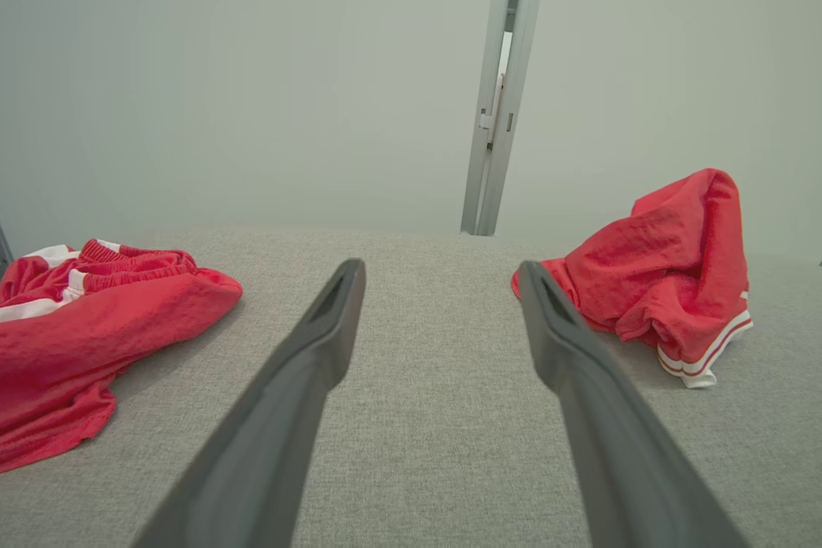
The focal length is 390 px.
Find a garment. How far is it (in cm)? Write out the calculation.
Pixel: (666, 265)
Edges: (631, 212), (721, 352)
Apparent size = √((721 − 631)² + (352 − 212)²) = 166 px
Real size ≈ 12.9 cm
Depth = focal length × real size / apparent size = 390 × 12.9 / 166 = 30.3 cm
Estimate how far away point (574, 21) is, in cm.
68.5
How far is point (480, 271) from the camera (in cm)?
42.3
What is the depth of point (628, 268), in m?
0.306
